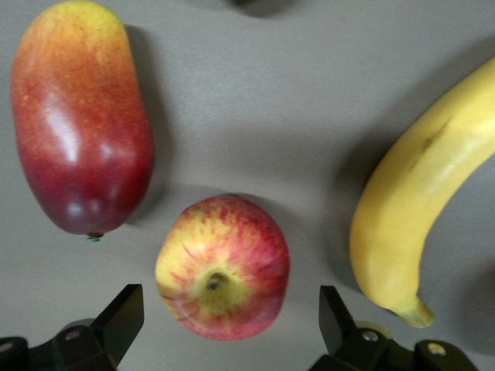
Q: Assuming x increases rightward, does the banana at (449, 142) have a smaller x-coordinate than the image's centre pixel?
A: No.
Q: To correct an aim that landed on the banana at (449, 142) when the apple at (222, 270) was the target, which way in the image should it move, left or right?
A: Left.
